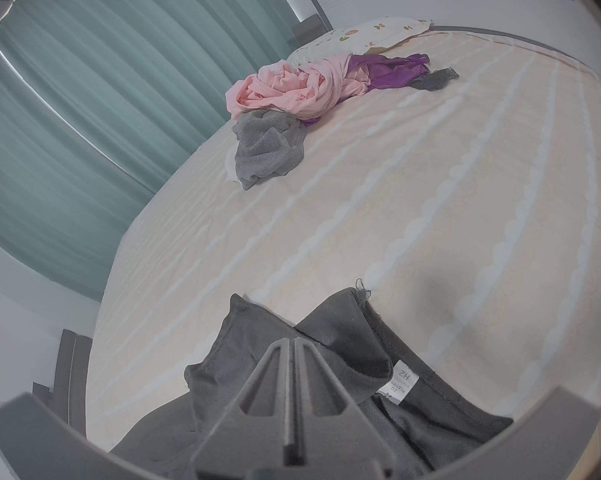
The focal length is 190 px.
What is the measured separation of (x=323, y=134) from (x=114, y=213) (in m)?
1.75

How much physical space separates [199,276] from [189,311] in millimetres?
59

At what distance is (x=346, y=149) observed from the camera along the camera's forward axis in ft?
0.90

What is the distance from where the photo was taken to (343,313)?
0.14 meters

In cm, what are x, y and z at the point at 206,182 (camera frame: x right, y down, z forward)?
(-27.6, -17.3, 51.6)

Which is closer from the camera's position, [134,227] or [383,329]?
[383,329]

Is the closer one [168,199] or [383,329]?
[383,329]

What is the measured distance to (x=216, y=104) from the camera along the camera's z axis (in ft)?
3.62

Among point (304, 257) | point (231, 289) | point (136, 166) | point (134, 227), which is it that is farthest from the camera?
point (136, 166)

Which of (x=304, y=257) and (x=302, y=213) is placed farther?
(x=302, y=213)

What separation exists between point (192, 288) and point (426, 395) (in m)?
0.33

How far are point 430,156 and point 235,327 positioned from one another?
30.1cm

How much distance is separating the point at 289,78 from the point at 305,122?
0.10 m

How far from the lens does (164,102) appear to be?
0.93 metres

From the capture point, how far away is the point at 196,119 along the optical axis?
110.0 cm

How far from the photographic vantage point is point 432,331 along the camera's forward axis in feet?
0.40

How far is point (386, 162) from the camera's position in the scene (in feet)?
0.73

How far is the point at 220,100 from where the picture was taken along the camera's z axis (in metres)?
1.10

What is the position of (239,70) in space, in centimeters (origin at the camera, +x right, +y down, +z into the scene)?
(-40.3, -119.3, 103.4)

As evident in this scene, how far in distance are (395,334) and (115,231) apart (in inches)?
78.49

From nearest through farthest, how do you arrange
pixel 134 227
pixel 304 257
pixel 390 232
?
pixel 390 232, pixel 304 257, pixel 134 227

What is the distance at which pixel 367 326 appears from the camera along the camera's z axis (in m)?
0.13

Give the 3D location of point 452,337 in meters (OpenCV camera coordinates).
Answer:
(0.114, 0.071, 0.111)
